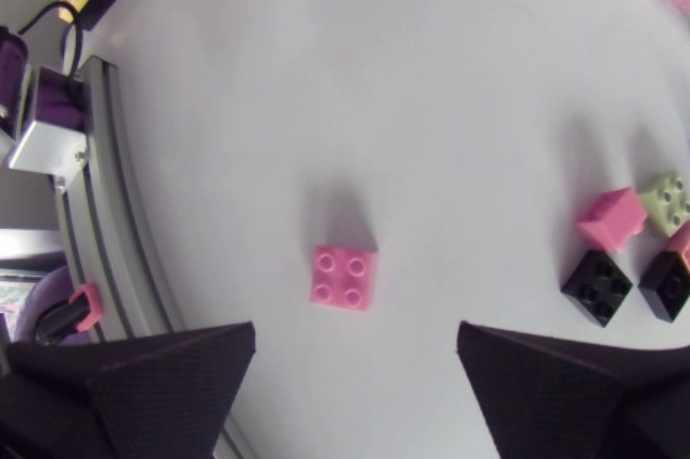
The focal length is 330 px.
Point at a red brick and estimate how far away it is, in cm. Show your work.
Location: (345, 274)
Edge pixels: (311, 273), (372, 281)
Size in the image = sqrt((372 - 311)^2 + (281 - 273)^2) = 62 px
Actual size: about 3.2 cm
Depth = focal length * actual size / size in the image = 330 * 3.2 / 62 = 17.0 cm
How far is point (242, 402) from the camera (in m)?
0.205
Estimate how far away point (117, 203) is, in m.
0.191
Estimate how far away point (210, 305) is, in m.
0.208
